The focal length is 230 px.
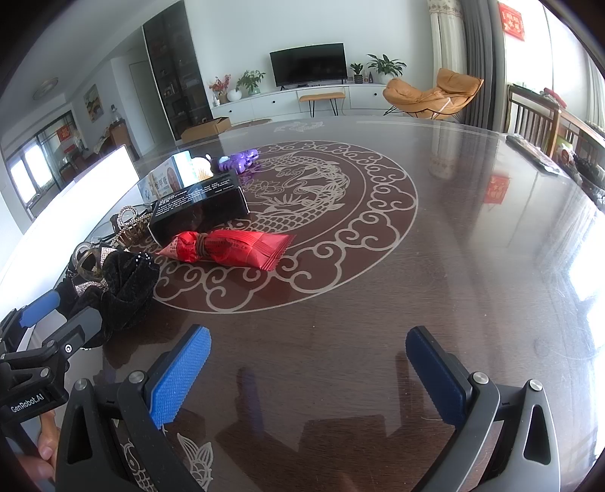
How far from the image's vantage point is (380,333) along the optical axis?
147 mm

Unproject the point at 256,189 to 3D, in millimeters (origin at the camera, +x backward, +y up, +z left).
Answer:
(-304, 93, 68)

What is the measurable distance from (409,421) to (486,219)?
22.6 centimetres

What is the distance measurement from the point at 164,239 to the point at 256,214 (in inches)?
4.62

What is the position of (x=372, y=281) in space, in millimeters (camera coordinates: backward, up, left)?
(-177, -18, -52)

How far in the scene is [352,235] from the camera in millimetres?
214

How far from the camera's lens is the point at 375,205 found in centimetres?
24.3

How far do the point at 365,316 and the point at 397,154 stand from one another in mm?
292

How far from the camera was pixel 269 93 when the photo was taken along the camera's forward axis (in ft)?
7.57

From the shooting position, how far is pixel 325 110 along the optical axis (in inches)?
93.21

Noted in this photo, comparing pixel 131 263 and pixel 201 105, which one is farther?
pixel 201 105

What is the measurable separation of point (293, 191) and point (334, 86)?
2.70 metres

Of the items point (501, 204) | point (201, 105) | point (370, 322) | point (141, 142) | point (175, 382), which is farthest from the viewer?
point (141, 142)

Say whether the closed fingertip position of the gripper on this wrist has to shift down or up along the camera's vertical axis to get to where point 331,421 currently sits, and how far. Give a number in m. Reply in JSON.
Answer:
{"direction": "down", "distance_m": 0.060}

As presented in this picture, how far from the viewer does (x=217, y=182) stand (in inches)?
10.11

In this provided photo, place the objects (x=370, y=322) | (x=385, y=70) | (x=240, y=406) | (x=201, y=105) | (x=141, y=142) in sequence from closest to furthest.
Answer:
1. (x=240, y=406)
2. (x=370, y=322)
3. (x=385, y=70)
4. (x=201, y=105)
5. (x=141, y=142)

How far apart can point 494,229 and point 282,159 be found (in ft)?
1.08

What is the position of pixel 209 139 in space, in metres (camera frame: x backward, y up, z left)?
(-0.595, 0.352, 0.291)

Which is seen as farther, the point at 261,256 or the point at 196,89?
the point at 196,89

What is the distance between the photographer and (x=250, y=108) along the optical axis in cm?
243.7

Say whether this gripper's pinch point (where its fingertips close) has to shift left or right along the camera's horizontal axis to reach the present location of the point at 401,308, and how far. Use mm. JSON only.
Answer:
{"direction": "right", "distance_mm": 67}

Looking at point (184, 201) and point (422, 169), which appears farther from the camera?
point (422, 169)

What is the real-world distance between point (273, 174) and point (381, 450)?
1.123 feet

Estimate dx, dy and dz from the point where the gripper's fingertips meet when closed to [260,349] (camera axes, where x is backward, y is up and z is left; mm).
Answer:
(-22, -27, 33)

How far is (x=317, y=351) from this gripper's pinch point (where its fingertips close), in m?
0.03

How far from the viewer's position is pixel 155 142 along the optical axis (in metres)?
3.27

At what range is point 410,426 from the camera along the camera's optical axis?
0.10 metres
